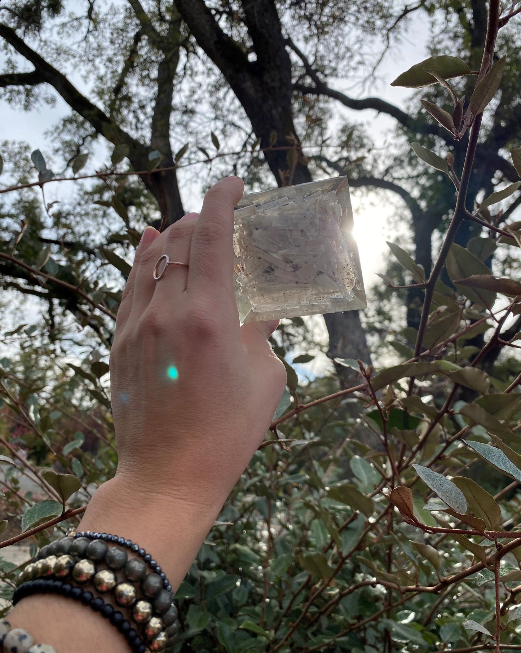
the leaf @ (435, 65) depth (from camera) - 34.3 cm
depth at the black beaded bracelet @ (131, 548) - 30.0 cm
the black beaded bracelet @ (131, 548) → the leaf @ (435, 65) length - 33.7 cm
